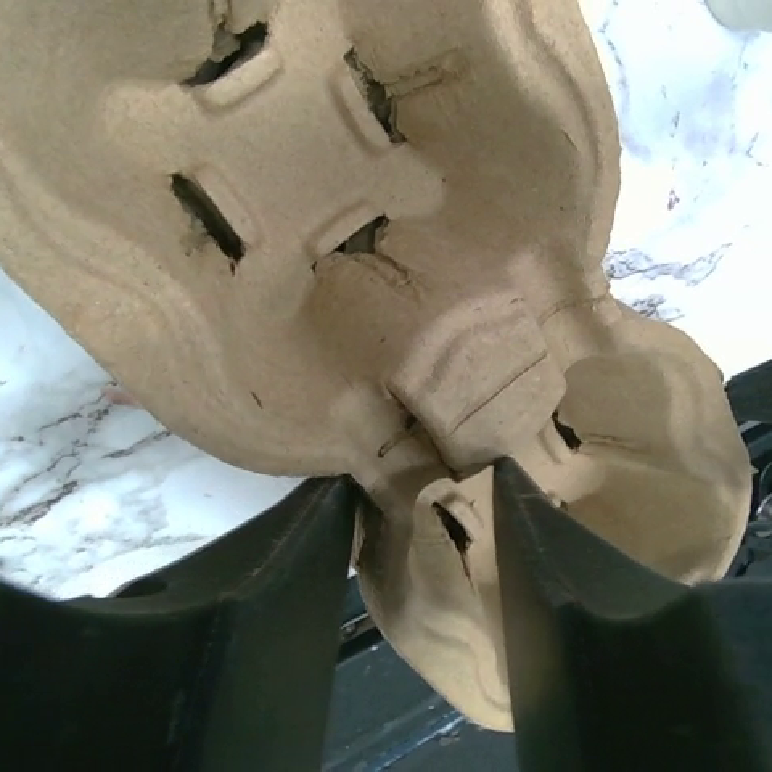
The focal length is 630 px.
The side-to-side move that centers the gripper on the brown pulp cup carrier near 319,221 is 0.023 meters left.
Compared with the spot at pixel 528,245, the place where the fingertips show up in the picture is lower.
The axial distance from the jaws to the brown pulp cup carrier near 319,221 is 0.041 meters.
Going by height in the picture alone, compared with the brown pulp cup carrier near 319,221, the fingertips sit lower.
